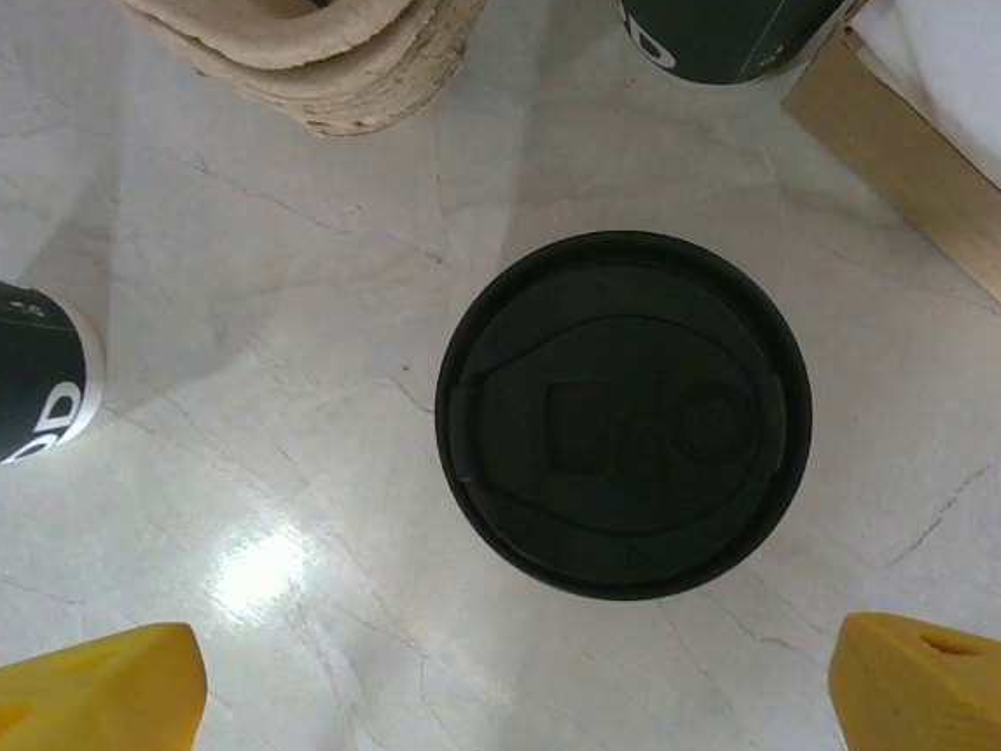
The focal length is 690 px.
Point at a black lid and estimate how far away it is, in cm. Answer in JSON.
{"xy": [622, 406], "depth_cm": 15.1}
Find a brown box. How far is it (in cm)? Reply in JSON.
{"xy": [855, 114], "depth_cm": 18.9}
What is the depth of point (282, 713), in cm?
26.1
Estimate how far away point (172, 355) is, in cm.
26.1
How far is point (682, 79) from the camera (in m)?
0.227
